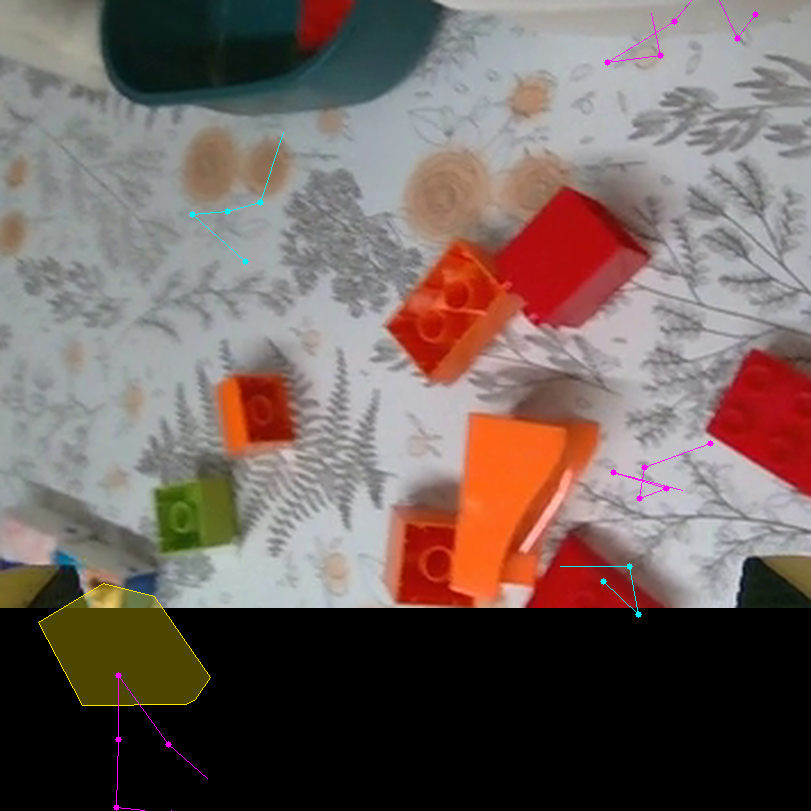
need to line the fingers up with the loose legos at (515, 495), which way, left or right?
From what I can see, right.
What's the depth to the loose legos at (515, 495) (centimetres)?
About 30.7cm from the camera.
